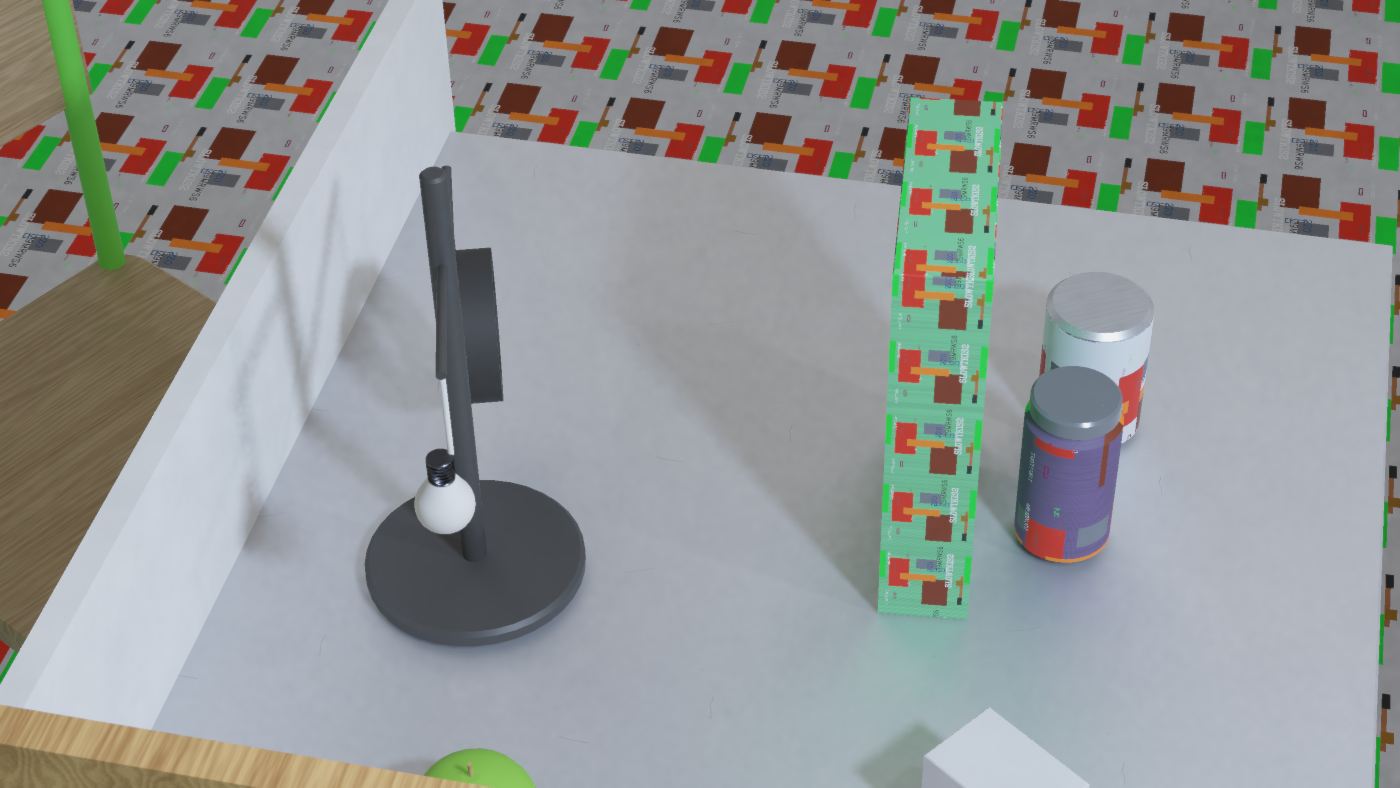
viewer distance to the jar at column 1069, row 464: 1.6 m
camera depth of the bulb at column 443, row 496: 1.5 m
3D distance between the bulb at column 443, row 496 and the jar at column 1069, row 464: 0.4 m
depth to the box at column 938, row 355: 1.5 m
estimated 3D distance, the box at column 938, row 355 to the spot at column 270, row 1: 2.6 m
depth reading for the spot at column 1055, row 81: 3.7 m
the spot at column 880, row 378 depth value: 1.8 m
